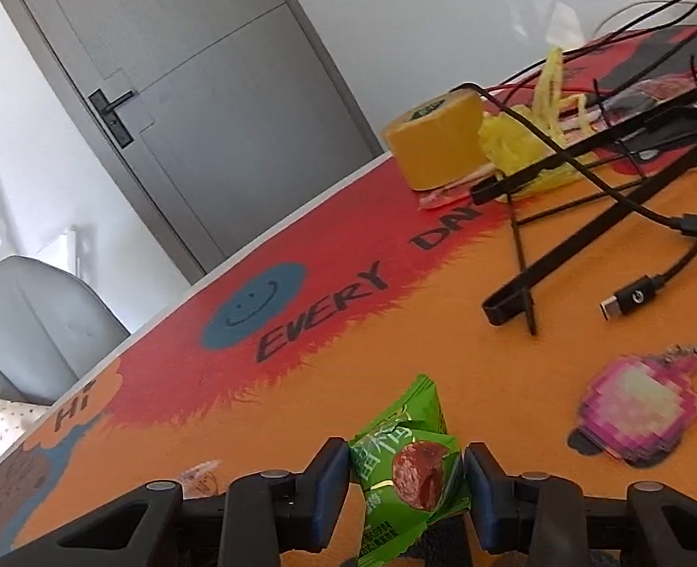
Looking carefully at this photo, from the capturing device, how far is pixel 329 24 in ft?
5.14

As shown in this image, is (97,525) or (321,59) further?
(321,59)

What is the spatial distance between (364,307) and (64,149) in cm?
170.4

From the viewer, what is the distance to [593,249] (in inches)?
8.91

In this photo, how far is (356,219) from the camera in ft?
1.33

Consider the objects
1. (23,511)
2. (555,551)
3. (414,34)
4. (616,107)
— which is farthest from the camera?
(414,34)

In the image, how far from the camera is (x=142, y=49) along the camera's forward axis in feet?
5.15

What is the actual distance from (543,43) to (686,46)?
0.42 m

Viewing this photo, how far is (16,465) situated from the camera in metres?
0.42

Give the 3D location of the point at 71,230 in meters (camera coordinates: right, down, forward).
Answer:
(-0.975, -0.200, 1.659)

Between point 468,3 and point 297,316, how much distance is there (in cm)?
80.1

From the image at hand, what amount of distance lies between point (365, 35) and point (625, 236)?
4.401 ft

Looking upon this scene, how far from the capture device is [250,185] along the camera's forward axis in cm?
184.8

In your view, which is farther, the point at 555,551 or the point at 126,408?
the point at 126,408

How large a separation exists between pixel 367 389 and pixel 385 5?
1.18m

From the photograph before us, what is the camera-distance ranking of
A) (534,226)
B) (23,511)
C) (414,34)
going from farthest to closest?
(414,34) → (23,511) → (534,226)

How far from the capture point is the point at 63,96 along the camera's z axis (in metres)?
1.53

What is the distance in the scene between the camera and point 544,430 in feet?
0.54

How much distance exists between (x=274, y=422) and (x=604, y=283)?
0.551ft

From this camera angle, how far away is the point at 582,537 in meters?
0.07

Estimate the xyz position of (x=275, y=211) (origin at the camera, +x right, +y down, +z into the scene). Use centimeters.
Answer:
(-26.8, -26.4, 190.8)

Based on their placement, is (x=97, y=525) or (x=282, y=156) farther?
(x=282, y=156)

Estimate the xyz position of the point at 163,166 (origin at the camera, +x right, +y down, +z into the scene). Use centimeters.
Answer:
(-64.9, -41.0, 172.1)
